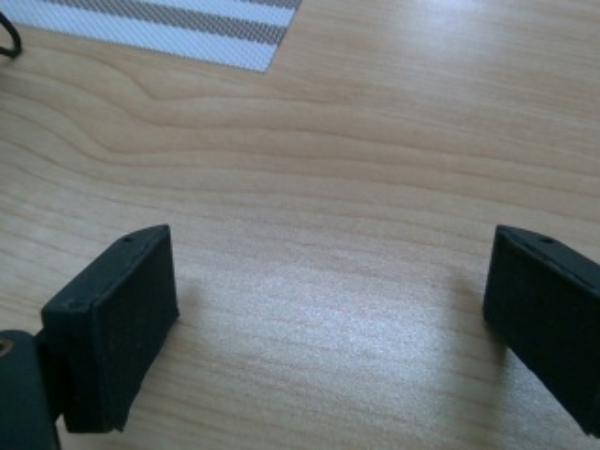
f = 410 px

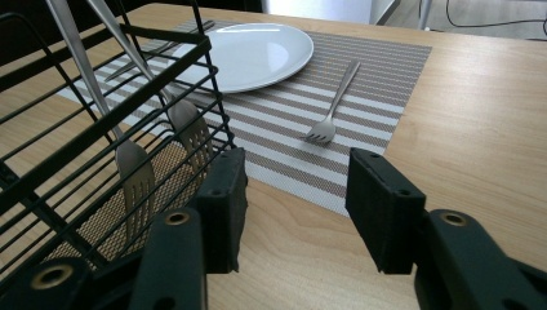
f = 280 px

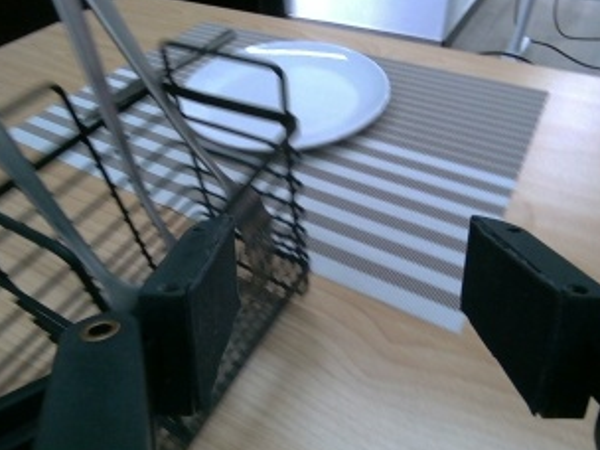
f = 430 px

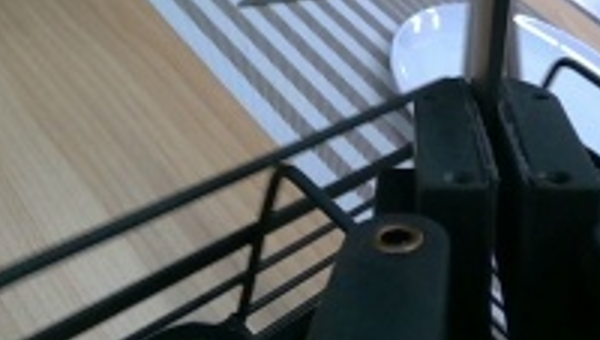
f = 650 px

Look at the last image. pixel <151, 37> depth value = 0.388 m
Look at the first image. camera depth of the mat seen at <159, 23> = 0.158 m
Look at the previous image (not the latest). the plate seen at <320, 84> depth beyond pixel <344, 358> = 0.202 m
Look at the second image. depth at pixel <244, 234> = 0.209 m
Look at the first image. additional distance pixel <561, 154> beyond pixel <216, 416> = 0.035 m
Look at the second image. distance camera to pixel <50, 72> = 0.452 m
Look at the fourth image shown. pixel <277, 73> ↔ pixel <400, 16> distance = 0.127 m
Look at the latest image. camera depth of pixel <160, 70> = 0.370 m
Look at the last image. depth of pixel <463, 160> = 0.081 m
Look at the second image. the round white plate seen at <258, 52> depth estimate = 0.412 m
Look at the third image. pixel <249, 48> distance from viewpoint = 0.478 m
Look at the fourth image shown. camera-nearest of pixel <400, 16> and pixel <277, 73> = Pixel <277, 73>
